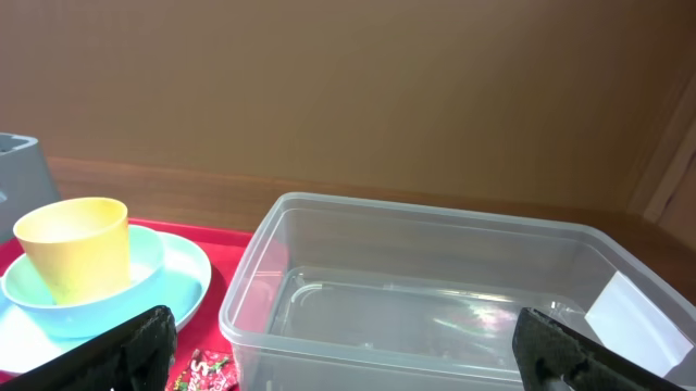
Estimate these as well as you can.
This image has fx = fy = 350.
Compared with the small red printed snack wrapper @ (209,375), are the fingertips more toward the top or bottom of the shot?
Top
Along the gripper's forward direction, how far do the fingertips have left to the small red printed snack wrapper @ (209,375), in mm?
110 millimetres
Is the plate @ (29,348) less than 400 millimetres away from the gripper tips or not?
Yep
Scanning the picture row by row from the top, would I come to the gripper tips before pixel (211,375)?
Yep
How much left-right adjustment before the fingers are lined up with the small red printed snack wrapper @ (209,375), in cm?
Left: 10.2 centimetres
